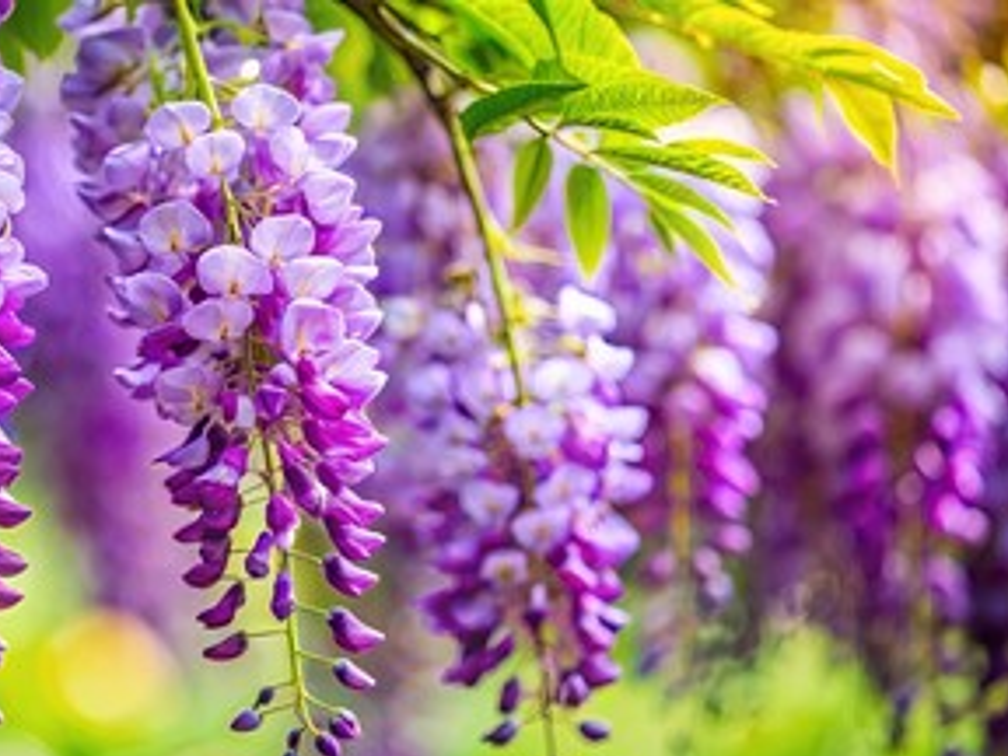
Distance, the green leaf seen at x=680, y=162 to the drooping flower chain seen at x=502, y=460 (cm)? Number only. 18.5
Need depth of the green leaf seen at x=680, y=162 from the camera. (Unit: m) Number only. 1.109
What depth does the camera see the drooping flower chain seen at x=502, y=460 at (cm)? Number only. 125.8
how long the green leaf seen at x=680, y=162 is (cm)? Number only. 5.4
